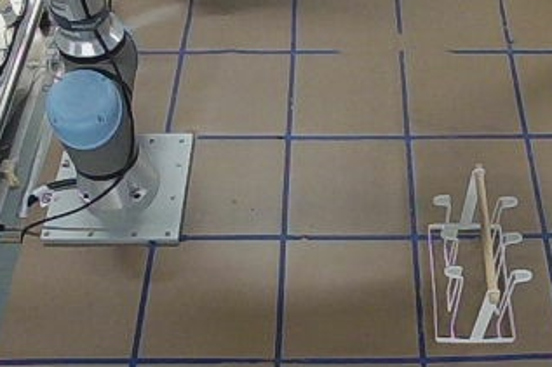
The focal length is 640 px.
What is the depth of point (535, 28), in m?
1.454
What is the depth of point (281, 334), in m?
1.088
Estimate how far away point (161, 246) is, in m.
1.174
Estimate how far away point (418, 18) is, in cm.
147.8
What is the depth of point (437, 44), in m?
1.436
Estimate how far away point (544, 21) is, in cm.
146.4
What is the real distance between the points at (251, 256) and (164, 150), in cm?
30.4
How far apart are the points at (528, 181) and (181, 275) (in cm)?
67.6
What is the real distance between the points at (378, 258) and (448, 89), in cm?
44.5
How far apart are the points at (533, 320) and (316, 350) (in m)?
0.373
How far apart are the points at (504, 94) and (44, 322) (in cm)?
99.8
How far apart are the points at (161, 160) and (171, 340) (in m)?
0.371
